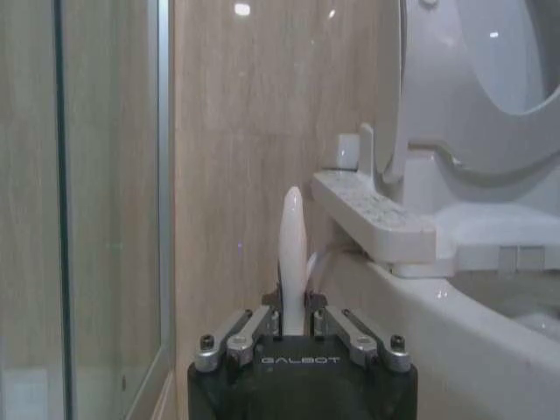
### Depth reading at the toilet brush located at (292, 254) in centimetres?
21 cm.

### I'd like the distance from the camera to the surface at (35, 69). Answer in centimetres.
27 cm.

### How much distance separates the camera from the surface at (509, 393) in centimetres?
24 cm.

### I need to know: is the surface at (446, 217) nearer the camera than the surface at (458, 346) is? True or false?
False.

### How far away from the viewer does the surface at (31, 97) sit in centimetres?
27 cm.

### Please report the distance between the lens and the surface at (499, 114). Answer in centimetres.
41 cm.

